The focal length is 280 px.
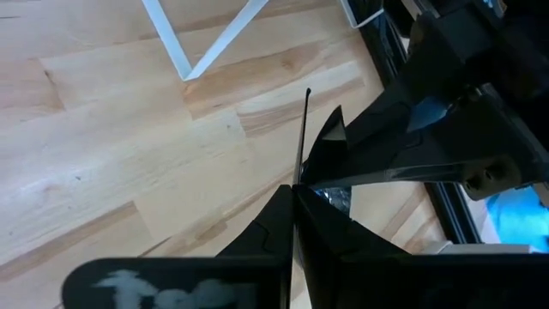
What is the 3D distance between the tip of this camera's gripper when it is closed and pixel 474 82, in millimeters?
86

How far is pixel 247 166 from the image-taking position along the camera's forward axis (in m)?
0.30

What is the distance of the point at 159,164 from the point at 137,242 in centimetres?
6.8

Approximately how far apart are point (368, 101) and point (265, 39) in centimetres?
19.3

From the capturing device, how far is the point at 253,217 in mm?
292

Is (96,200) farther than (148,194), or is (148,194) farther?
(148,194)

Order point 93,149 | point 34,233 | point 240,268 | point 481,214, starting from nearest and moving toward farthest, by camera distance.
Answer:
point 240,268 → point 34,233 → point 93,149 → point 481,214

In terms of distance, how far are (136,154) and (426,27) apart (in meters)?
0.23

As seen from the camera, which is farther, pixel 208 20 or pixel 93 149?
pixel 208 20

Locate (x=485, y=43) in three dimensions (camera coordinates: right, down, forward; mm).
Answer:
(80, -41, 104)

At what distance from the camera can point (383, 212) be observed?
0.41 meters

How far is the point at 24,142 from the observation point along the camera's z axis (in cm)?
20.1

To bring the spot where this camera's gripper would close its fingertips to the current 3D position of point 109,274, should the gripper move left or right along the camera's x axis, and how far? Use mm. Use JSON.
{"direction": "left", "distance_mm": 31}

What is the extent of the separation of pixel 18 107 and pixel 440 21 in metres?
0.27

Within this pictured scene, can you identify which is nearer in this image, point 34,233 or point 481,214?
point 34,233

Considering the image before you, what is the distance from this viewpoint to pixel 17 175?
0.20 m

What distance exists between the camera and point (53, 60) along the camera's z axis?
0.719 ft

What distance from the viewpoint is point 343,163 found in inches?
4.78

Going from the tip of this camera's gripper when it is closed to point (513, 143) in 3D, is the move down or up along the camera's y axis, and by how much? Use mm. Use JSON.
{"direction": "up", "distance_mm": 21}

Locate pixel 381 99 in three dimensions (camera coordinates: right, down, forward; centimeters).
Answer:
(4.7, -2.3, 12.0)

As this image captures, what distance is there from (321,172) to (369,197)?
11.89 inches

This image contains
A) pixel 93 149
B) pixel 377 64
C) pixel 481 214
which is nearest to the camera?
pixel 93 149

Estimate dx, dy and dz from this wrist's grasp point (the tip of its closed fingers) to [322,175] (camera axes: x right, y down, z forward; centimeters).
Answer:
(1.1, -0.8, 1.4)

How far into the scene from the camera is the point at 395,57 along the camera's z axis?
459mm

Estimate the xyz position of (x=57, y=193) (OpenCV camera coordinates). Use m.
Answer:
(-0.161, 0.031, 0.206)

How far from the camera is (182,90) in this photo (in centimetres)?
27.3

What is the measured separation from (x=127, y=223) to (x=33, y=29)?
0.552 feet
